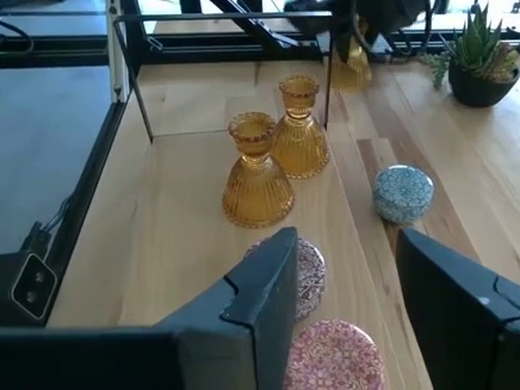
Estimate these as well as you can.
**Question:** Can you tell how far the pink patterned holder at (335,358) is from the camera?
**Answer:** 23.6 cm

**Question:** Looking at the pale blue holder at (403,186), how wide is it?
**Answer:** 6.0 cm

**Question:** Work out how far the pale blue holder at (403,186) is from the pink patterned holder at (335,358).
**Answer:** 21.4 cm

**Question:** What's the distance to the pale blue holder at (403,186) from the camera position?
**Answer:** 40.7 cm

